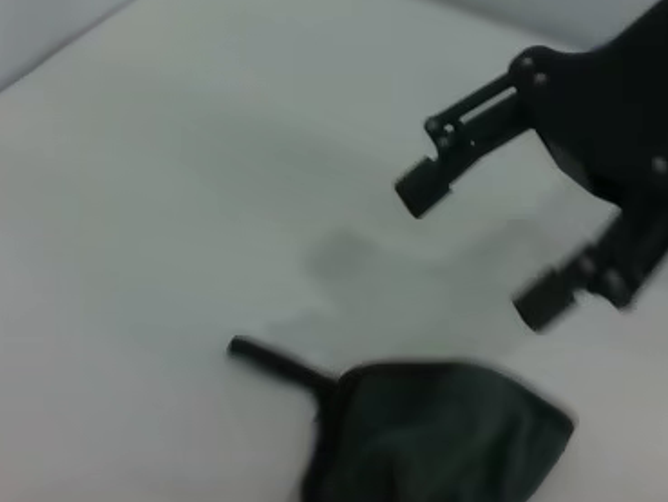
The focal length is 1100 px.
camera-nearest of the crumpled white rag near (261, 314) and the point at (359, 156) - Not in the image.
rag (x, y) - (438, 472)
